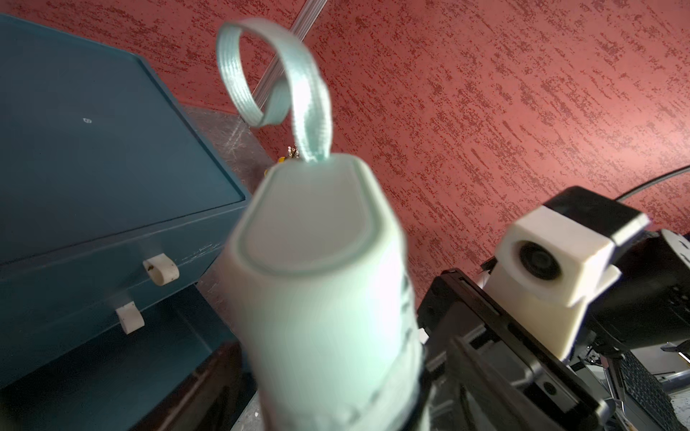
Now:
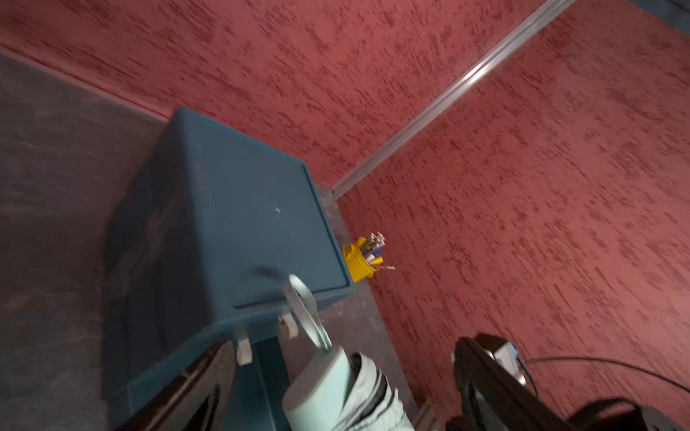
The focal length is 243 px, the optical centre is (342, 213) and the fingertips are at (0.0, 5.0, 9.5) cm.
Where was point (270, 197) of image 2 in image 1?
[77, 103]
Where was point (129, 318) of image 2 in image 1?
out of view
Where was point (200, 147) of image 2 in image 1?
out of view
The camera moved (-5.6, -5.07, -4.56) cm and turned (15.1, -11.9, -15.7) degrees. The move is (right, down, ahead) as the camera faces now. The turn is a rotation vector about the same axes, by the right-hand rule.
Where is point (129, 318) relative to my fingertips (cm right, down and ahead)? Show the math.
Match in image 1: out of view, so can't triangulate
Depth ~ 23.6 cm
Right of the camera ~ -20.7 cm
Down from the camera ~ 9.6 cm
Offset = (right, down, depth) - fingertips = (-20.7, 9.6, 23.6) - (0.0, 5.0, 9.5) = (-20.7, 4.6, 14.1) cm
Between the fingers? no
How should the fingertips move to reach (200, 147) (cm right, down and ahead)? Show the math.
Match in image 1: out of view, so can't triangulate
Depth ~ 22.8 cm
Right of the camera ~ -13.4 cm
Down from the camera ~ -5.8 cm
Offset = (right, down, depth) - fingertips = (-13.4, -5.8, 22.8) - (0.0, 5.0, 9.5) = (-13.4, -10.8, 13.3) cm
Between the fingers? no
